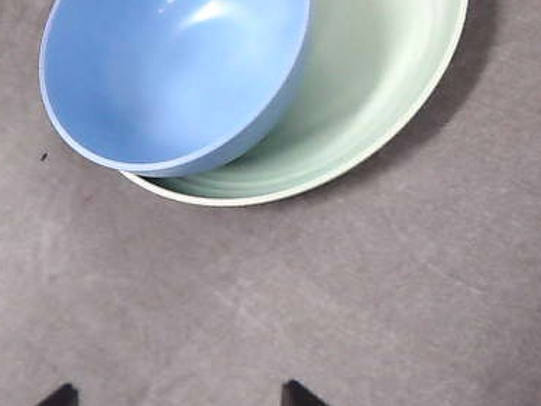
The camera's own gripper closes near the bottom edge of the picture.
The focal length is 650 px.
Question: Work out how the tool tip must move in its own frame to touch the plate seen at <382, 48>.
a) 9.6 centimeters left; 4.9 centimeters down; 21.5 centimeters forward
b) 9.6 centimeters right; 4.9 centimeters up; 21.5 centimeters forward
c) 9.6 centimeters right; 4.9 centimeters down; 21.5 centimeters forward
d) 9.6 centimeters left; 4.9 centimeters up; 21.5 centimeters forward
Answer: b

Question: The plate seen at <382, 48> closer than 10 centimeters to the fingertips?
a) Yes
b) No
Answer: b

